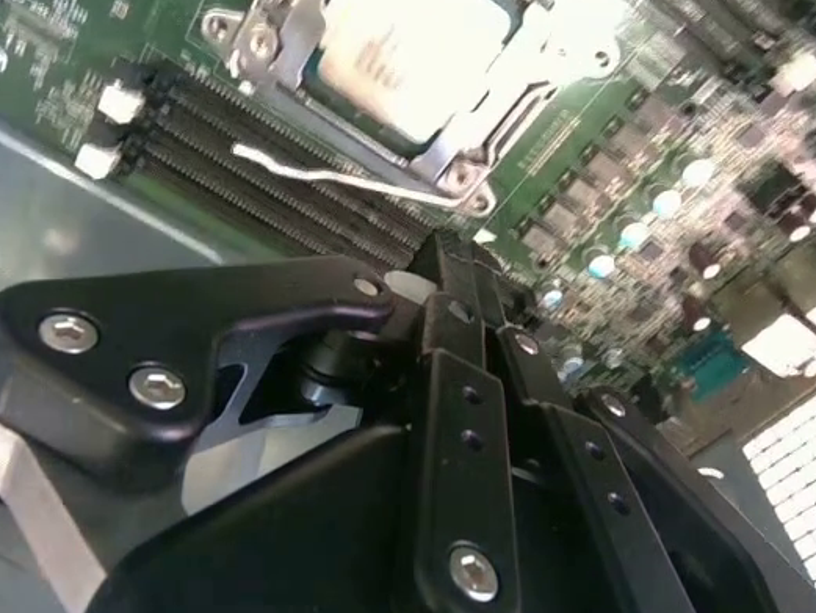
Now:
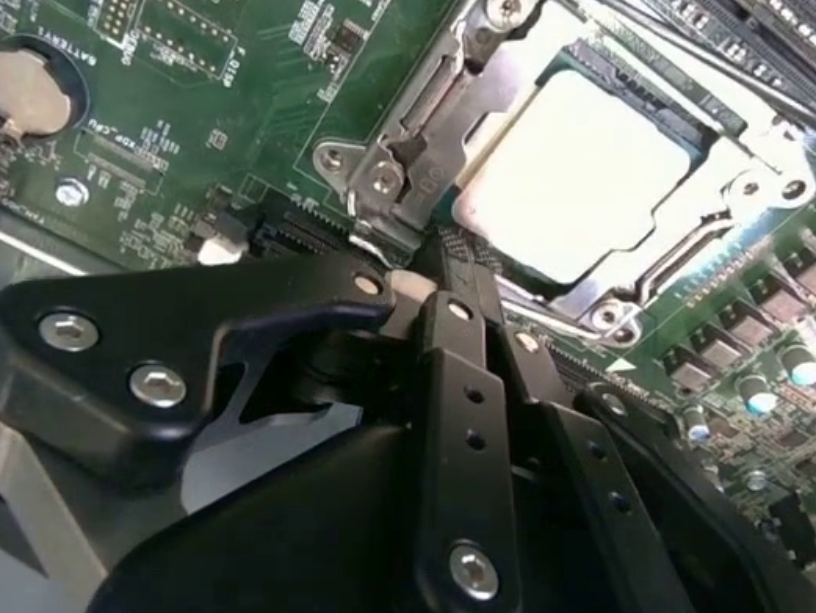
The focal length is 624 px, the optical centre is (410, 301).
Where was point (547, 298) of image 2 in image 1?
[406, 160]
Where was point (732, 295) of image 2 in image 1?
[566, 165]
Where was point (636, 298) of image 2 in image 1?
[483, 162]
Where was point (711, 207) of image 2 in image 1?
[534, 76]
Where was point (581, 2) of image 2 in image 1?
out of view
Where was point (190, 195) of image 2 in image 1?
[97, 62]
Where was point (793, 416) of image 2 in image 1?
[635, 290]
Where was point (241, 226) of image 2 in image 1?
[135, 74]
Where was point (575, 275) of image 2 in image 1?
[427, 134]
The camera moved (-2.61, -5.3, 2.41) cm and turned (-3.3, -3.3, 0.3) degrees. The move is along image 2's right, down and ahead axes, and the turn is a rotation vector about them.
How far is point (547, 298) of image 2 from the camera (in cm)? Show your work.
Same point in image 1: (406, 160)
Lens distortion: small
Without the rotation = (406, 160) rotated by (3.3, 3.3, -0.3) degrees = (441, 121)
Parallax in y = 121 - 298 = -177 px
Pixels from centre = 121 - 301 = -180 px
Depth = (focal length · move down - pixels from centre · move ahead) / parallax = (624 · (-5.3) - (-180) · 2.41) / (-177) = (-3307.2 - (-433.8)) / (-177) = -2873.4 / (-177) = 16.2 cm
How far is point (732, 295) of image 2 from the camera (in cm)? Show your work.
Same point in image 1: (566, 165)
Lens distortion: small
Without the rotation = (566, 165) rotated by (3.3, 3.3, -0.3) degrees = (607, 123)
Parallax in y = 123 - 295 = -172 px
Pixels from centre = 123 - 301 = -178 px
Depth = (focal length · move down - pixels from centre · move ahead) / parallax = (624 · (-5.3) - (-178) · 2.41) / (-172) = (-3307.2 - (-428.98)) / (-172) = -2878.22 / (-172) = 16.7 cm
